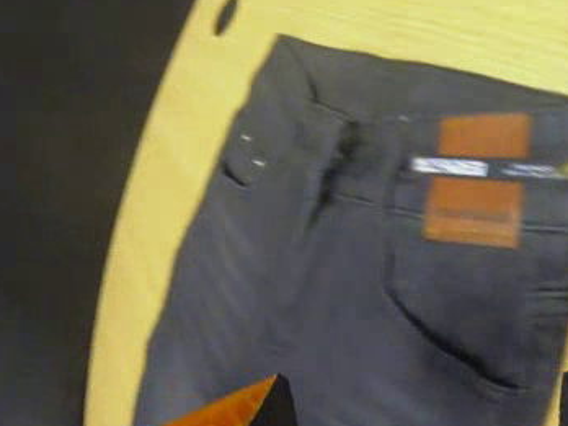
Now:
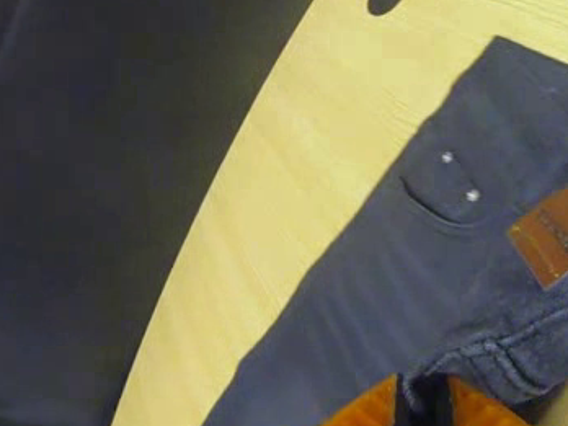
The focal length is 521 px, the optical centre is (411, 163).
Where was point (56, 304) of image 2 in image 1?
[10, 322]
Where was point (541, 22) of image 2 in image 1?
[310, 17]
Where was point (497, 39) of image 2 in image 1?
[281, 37]
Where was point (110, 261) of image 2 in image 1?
[48, 279]
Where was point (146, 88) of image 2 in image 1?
[52, 124]
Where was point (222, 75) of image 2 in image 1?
[114, 106]
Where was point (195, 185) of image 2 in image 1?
[108, 205]
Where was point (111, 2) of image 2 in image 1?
[13, 55]
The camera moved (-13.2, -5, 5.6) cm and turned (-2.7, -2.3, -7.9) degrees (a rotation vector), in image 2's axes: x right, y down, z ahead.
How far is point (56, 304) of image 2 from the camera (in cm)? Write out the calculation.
Match in image 1: (10, 322)
Lens distortion: too large to triangulate
Depth by eye ≈ 52.5 cm
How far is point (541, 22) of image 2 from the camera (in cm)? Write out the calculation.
Match in image 1: (310, 17)
Lens distortion: too large to triangulate
Depth by eye ≈ 33.3 cm
